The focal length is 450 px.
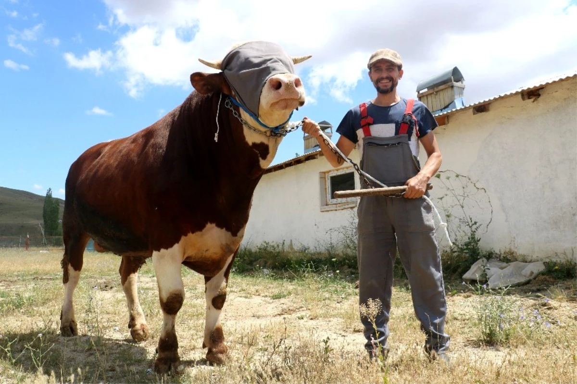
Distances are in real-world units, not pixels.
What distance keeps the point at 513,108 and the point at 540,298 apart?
3.67 metres

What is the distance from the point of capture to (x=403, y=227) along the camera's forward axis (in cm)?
301

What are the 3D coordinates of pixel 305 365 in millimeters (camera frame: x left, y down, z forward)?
(-101, 1030, 2689)

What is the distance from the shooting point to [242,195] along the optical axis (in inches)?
130

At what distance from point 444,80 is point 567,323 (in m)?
8.77

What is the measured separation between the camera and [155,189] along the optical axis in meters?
3.17

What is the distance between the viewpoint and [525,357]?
9.33 feet

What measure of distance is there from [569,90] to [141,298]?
7.25 m

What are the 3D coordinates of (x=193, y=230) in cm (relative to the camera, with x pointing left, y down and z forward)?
(67, 27, 317)

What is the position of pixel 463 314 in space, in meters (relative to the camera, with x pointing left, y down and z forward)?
(-1.87, 1.31, 4.85)

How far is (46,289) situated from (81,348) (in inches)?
151

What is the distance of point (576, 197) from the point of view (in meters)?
7.02

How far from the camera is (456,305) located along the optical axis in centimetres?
559

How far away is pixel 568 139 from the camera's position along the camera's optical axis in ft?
23.5

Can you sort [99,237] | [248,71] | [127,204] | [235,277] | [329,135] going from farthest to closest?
[329,135]
[235,277]
[99,237]
[127,204]
[248,71]

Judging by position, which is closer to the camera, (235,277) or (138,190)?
(138,190)

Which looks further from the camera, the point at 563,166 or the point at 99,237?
the point at 563,166

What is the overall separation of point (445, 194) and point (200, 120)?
22.0ft

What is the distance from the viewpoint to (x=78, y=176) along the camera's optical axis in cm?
470

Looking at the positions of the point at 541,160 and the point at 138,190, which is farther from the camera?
the point at 541,160

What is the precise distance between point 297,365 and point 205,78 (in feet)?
6.51

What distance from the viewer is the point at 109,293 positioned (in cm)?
732

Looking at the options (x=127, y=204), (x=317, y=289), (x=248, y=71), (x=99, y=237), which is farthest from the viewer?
(x=317, y=289)
